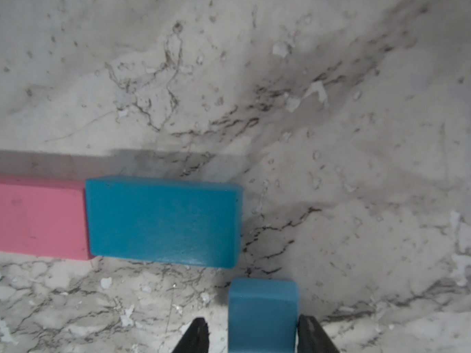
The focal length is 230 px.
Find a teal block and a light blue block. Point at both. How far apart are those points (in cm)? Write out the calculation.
Teal block: at (163, 220), depth ≈ 8.8 cm
Light blue block: at (261, 335), depth ≈ 9.2 cm
Difference across the image ≈ 5.7 cm
Depth difference = 9.2 - 8.8 = 0.4 cm
Straight-line distance = √(difference across the image² + depth difference²) = √(5.7² + 0.4²) = 5.7 cm
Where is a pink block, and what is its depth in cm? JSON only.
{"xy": [17, 216], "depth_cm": 9.4}
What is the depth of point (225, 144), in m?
0.10
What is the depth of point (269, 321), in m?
0.09
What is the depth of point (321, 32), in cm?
8.4
